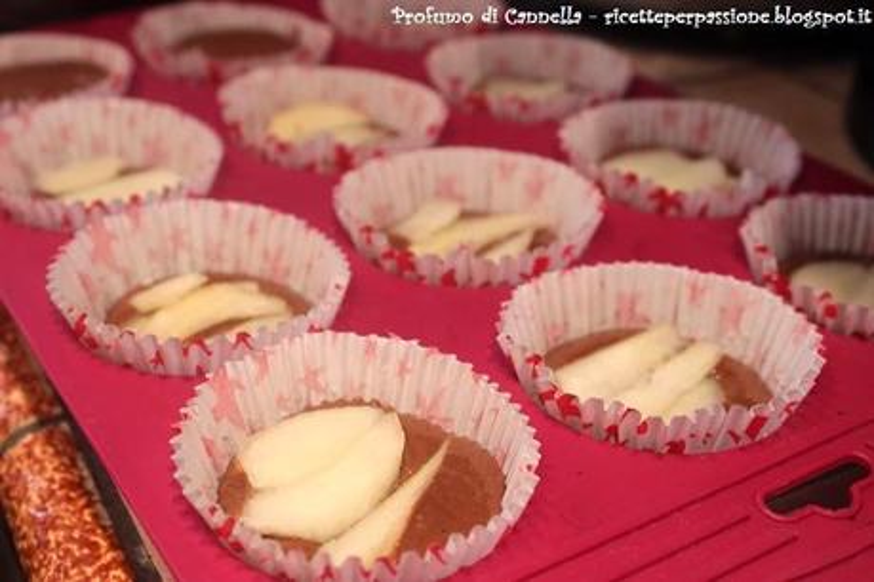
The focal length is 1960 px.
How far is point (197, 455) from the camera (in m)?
0.37
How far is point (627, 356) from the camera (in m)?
0.41
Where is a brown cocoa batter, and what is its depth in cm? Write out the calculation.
Location: (437, 508)
Edge pixels: (219, 501), (501, 482)
Span in the image = √((501 - 219)² + (501 - 482)²) = 283 px
Real span ≈ 5.4 cm
Distance from the camera = focal length · real span / span in the image = 1960 · 5.4 / 283 = 37.4 cm
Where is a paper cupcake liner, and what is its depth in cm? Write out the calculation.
Location: (682, 309)
Edge pixels: (499, 324), (819, 369)
Span in the image = √((819 - 499)² + (369 - 324)²) = 323 px
Real span ≈ 6.9 cm
Distance from the camera = focal length · real span / span in the image = 1960 · 6.9 / 323 = 41.9 cm
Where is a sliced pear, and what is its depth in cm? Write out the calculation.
Location: (334, 489)
Edge pixels: (259, 531), (404, 440)
Span in the image = √((404 - 259)² + (531 - 440)²) = 171 px
Real span ≈ 3.2 cm
Distance from the camera = focal length · real span / span in the image = 1960 · 3.2 / 171 = 36.7 cm
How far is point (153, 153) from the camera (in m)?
0.51
